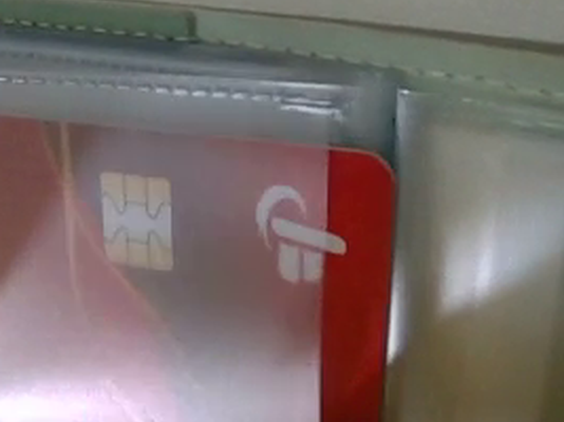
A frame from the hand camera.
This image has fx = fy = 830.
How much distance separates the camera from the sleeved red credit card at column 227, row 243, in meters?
about 0.096 meters
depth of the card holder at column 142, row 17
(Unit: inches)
about 3.8 inches
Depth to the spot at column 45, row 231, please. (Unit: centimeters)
about 10.9 centimeters
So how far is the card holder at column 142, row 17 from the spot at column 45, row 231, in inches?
about 1.3 inches
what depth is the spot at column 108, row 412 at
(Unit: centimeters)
about 11.5 centimeters
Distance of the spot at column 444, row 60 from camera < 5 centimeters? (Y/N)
N
